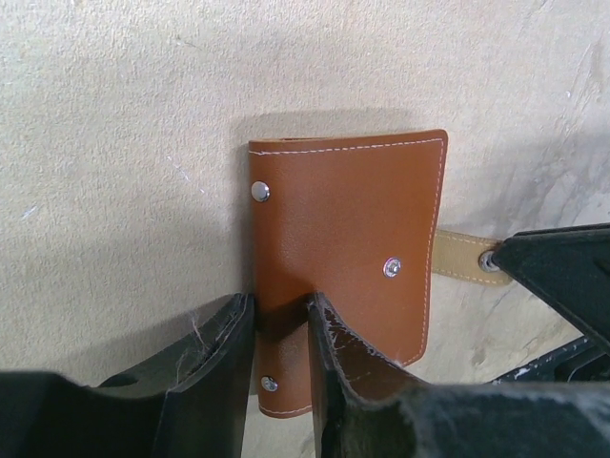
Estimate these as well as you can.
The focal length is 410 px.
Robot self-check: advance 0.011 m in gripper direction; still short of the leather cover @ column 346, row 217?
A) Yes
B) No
A
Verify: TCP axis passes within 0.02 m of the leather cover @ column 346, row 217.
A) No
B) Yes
A
